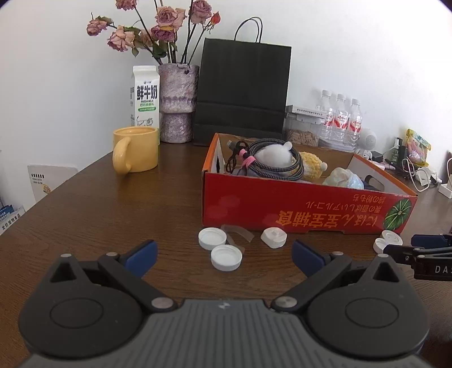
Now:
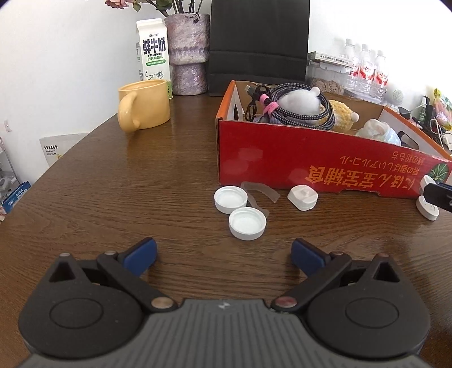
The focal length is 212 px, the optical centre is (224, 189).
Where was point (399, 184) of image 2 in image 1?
[362, 222]
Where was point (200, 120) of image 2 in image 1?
[185, 169]
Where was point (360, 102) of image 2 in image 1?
[332, 151]
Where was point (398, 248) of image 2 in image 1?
hidden
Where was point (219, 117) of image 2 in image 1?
[205, 169]
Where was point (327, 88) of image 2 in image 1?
[302, 139]
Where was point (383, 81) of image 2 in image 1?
[356, 128]
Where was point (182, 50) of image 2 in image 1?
[172, 100]
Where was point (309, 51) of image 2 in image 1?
[287, 104]
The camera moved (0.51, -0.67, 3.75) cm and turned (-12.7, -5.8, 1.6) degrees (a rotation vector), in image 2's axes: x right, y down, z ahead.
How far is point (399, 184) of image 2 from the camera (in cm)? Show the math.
In image 1: (362, 222)
Lens distortion: too large to triangulate
Depth by eye ≈ 18.8 cm
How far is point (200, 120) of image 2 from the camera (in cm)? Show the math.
In image 1: (185, 169)
Lens distortion: small
Without the rotation = (185, 169) rotated by (12.7, 5.8, -1.6) degrees = (204, 121)
Parallax in x = 204 - 200 = 4 px, too small to triangulate
Depth by eye ≈ 37.5 cm
